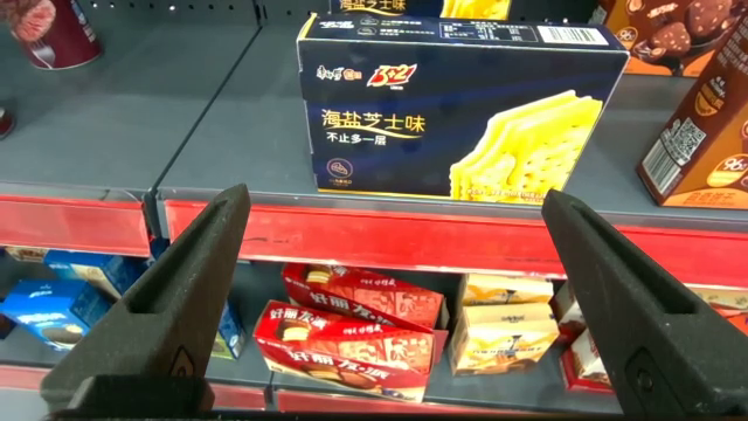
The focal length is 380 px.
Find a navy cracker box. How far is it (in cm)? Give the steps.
Location: (456, 104)
Endpoints: (306, 102), (599, 116)
Apparent size = √((599 - 306)² + (116 - 102)²) = 293 px
Physical size ≈ 15.2 cm
Depth = focal length · physical size / apparent size = 380 · 15.2 / 293 = 19.7 cm
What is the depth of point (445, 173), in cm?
22.9
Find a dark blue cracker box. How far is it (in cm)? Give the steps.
Location: (61, 305)
Endpoints: (36, 333), (73, 279)
Apparent size = √((73 - 36)² + (333 - 279)²) = 65 px
Physical size ≈ 8.8 cm
Depth = focal length · physical size / apparent size = 380 · 8.8 / 65 = 51.4 cm
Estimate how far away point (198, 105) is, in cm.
32.4
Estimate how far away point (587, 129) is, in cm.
20.0
